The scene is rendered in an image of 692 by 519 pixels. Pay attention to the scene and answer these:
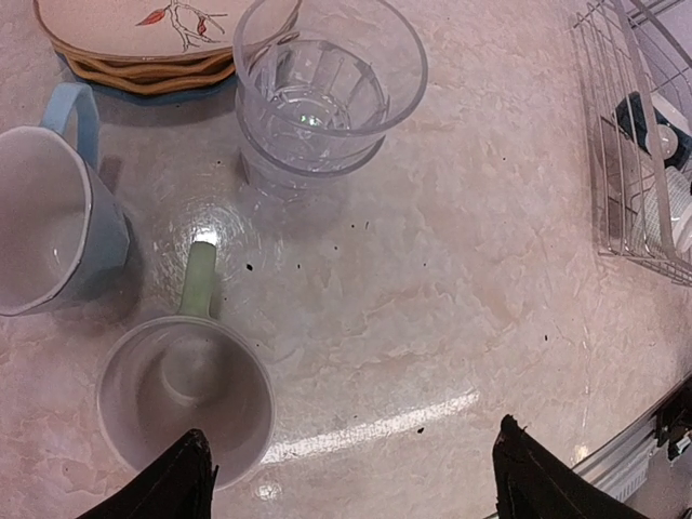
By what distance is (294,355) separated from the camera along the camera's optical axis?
260 millimetres

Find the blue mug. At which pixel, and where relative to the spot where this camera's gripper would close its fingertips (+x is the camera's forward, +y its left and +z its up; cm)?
(44, 231), offset (9.6, 19.4, 6.9)

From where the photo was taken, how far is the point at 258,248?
0.259 metres

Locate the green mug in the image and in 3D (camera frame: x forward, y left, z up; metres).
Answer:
(183, 395), at (0.227, 0.109, -0.089)

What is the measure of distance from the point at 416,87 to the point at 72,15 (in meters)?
0.224

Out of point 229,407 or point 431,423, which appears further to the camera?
point 431,423

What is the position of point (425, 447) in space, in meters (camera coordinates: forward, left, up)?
(0.285, -0.064, -0.153)

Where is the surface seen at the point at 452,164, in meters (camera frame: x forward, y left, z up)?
(0.320, -0.092, 0.084)

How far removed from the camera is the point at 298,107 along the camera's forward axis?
0.218 meters

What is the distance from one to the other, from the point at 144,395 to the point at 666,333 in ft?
2.154

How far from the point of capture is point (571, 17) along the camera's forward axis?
441 mm

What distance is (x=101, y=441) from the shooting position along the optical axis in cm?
20.7

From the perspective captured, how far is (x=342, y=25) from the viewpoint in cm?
16.9

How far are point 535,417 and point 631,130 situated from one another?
0.332 metres

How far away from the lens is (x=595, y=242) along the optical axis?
380 millimetres

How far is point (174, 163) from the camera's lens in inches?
9.67

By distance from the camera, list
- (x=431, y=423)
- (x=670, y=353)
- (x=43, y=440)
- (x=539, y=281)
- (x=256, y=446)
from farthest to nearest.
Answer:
(x=670, y=353) > (x=539, y=281) > (x=431, y=423) > (x=43, y=440) > (x=256, y=446)
